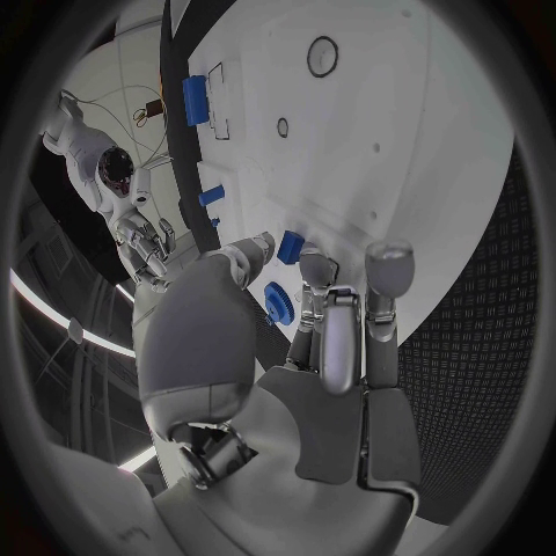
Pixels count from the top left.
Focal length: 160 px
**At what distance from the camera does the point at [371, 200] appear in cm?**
9.2 cm.

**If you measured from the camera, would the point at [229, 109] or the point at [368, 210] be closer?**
The point at [368, 210].

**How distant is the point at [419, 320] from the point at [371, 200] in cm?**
8.0 cm.

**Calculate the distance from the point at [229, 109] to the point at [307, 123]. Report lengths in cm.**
13.0 cm.

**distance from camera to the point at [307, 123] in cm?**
9.9 cm.

